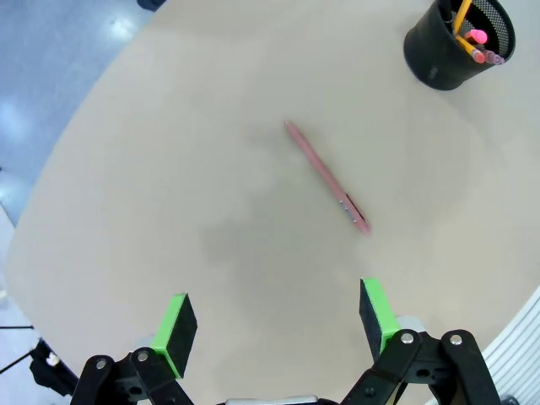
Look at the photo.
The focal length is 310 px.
[request] How far back from the lens is the holder at pixel (434, 52)?
[reply] about 22.3 centimeters
[request] Please tell me the depth of the pen at pixel (328, 176) as seen from the camera.
[reply] about 30.0 centimeters
[request] How far does the camera sit from the spot at (145, 334)?
[reply] about 34.6 centimeters
[request] Does the gap between the lens and the spot at (379, 178) exceed 20 centimeters?
[reply] yes
[request] Estimate depth: the spot at (25, 256).
[reply] about 35.8 centimeters
[request] Tell me how far into the scene the spot at (54, 38) sits, measured from the camera.
[reply] about 129.6 centimeters
